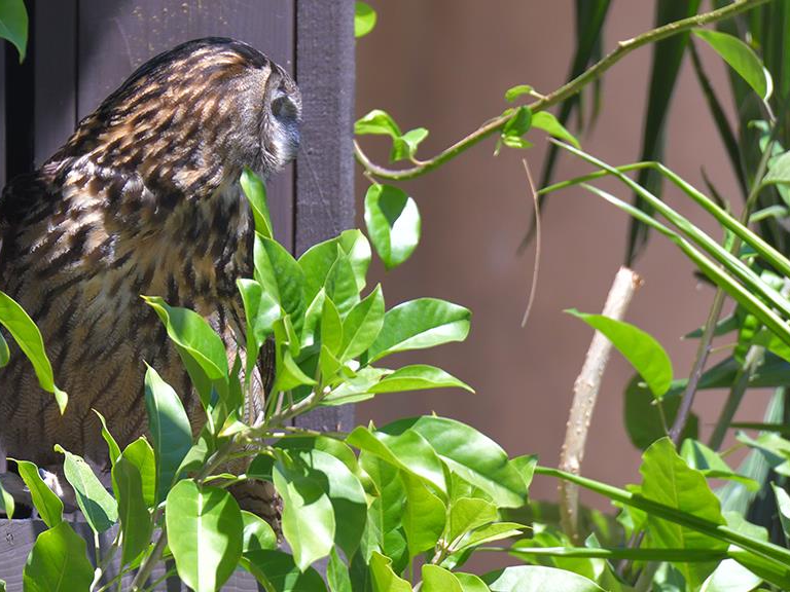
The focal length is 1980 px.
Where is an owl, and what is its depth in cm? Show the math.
Pixel: (136, 249)
Edges: (30, 459), (237, 42)
Apparent span = sqrt((237 - 30)^2 + (459 - 42)^2) = 466 px
Real span ≈ 51.3 cm
Depth = focal length * real span / apparent span = 1980 * 51.3 / 466 = 218.0 cm
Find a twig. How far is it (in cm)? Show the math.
Pixel: (588, 398)
Edges: (566, 533), (622, 267)
Apparent span = sqrt((622 - 566)^2 + (533 - 267)^2) = 272 px
Real span ≈ 34.5 cm
Depth = focal length * real span / apparent span = 1980 * 34.5 / 272 = 251.1 cm
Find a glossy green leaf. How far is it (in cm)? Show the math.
Pixel: (469, 457)
Edges: (401, 419), (527, 495)
Apparent span = sqrt((527 - 401)^2 + (495 - 419)^2) = 147 px
Real span ≈ 11.7 cm
Depth = focal length * real span / apparent span = 1980 * 11.7 / 147 = 157.6 cm
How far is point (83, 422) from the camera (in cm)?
228.2
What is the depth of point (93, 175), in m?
2.166
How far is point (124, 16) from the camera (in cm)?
232.5
